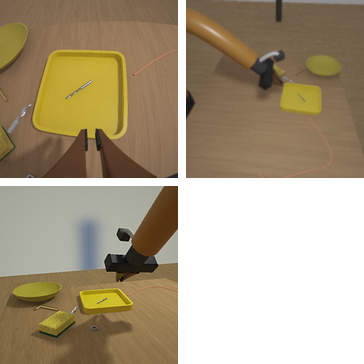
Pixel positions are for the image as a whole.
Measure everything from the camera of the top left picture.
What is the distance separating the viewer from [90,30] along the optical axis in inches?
12.83

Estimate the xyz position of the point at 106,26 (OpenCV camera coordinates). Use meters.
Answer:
(0.052, -0.172, 0.329)

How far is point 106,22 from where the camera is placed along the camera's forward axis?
1.106ft

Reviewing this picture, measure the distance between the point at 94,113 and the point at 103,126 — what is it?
0.094 ft

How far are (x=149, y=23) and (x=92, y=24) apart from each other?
17.9 cm

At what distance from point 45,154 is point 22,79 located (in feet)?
0.576

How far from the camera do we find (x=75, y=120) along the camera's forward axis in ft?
0.755

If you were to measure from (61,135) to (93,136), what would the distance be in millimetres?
61

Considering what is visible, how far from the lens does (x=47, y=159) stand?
204mm

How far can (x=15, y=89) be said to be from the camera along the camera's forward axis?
0.868 feet

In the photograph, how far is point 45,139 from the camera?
0.220 m

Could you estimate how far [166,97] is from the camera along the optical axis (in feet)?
0.784

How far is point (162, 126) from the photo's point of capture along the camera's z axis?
217mm

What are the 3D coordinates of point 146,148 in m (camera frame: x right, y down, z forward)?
(0.107, 0.109, 0.204)

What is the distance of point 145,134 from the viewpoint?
0.214 metres

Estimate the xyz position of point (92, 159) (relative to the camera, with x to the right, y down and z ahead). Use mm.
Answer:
(9, 124, 203)

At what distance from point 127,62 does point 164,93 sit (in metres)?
0.107
